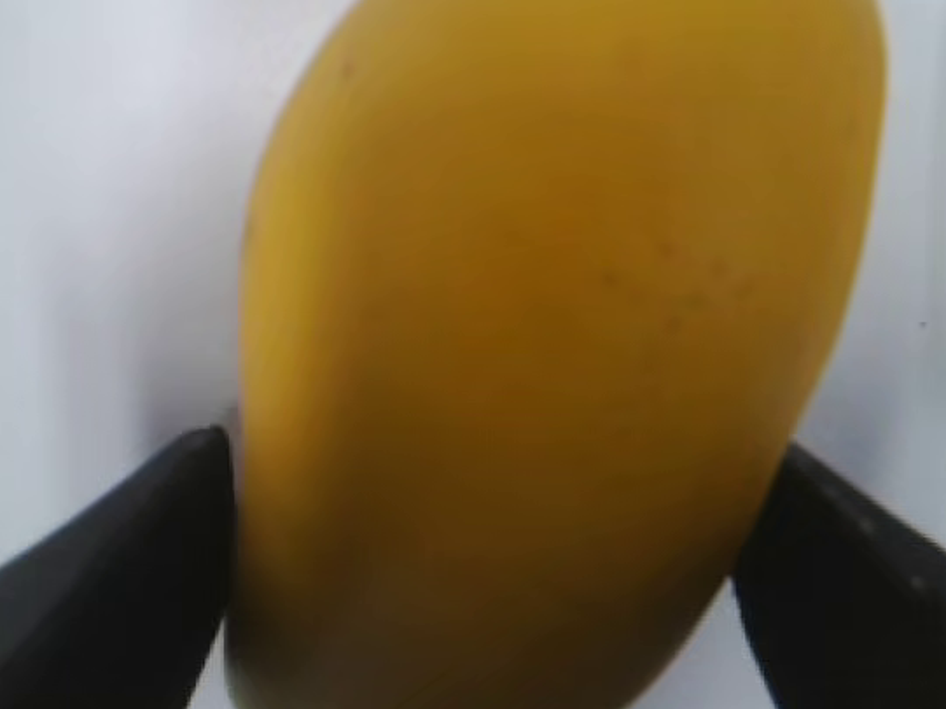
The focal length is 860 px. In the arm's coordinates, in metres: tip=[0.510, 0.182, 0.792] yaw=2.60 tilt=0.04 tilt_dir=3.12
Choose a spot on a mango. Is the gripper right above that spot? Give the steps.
Mango: at (556, 219)
Where the gripper would land: (481, 517)
Offset right in the image: about 0.007 m
Offset up in the image: about 0.049 m
Image right, in the arm's axes = (cos(yaw), sin(yaw)) = (cos(2.60), sin(2.60)) = (-0.857, 0.516)
Image up, in the arm's axes = (-sin(yaw), cos(yaw)) = (-0.516, -0.857)
Move = offset right * image right + offset up * image up = 0.007 * (-0.857, 0.516) + 0.049 * (-0.516, -0.857) = (-0.031, -0.038) m
Goal = tip + move = (0.510, 0.182) + (-0.031, -0.038) = (0.479, 0.144) m
Length of the move = sqrt((-0.031)^2 + (-0.038)^2) = 0.049 m
Lined up (within 0.02 m)? 0.049 >= 0.02, so no
